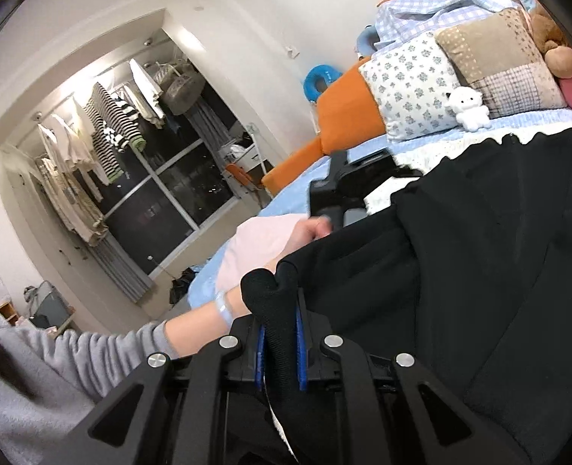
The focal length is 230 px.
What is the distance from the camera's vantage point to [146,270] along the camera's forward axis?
2371 millimetres

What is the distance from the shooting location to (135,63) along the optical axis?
53.63 inches

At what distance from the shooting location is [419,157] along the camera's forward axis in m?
0.582

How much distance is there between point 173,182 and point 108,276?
1.408 metres

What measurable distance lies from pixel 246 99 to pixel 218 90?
1.148 feet

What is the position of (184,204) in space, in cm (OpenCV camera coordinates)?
(-126.9, -35.0, 269.2)

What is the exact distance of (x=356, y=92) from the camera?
0.961 meters

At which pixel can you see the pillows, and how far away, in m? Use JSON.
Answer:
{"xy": [413, 84], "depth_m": 0.617}

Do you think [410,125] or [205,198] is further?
[205,198]

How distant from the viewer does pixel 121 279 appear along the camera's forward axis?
6.797 feet

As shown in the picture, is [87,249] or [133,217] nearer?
[87,249]

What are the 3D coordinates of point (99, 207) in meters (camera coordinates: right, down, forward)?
(-2.194, -0.308, 2.065)

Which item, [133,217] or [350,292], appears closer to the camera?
[350,292]

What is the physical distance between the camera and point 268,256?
56.3 centimetres

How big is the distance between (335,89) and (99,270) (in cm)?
271.2

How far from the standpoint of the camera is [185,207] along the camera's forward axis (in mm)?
2701

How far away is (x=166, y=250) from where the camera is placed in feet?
8.283

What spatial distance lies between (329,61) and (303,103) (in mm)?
408
